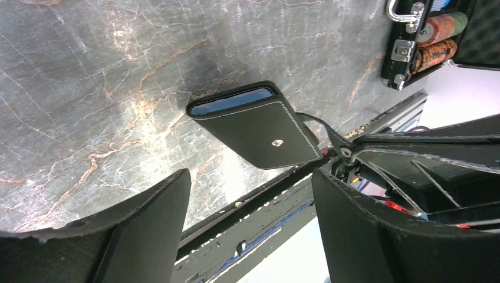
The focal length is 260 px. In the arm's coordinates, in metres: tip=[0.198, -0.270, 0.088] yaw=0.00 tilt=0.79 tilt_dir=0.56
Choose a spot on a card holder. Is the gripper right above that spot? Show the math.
Card holder: pixel (247, 115)
Going straight down, the gripper lands at: (184, 129)
Gap right in the picture ≈ 0.024 m
Gap up in the picture ≈ 0.021 m
Picture right, in the arm's axes = (cos(yaw), sin(yaw)) = (cos(0.00), sin(0.00)) = (1.000, 0.000)
Picture up, in the arm's axes = (-sin(yaw), cos(yaw)) = (0.000, 1.000)
Move = gap right × picture right + gap up × picture up = 0.024 × (1.000, 0.000) + 0.021 × (0.000, 1.000) = (0.024, 0.021) m
Target = tip + move = (0.198, -0.270) + (0.024, 0.021) = (0.222, -0.249) m
Length of the move = √(0.024² + 0.021²) = 0.032 m
Lined up (within 0.02 m)? 0.032 ≥ 0.02, so no
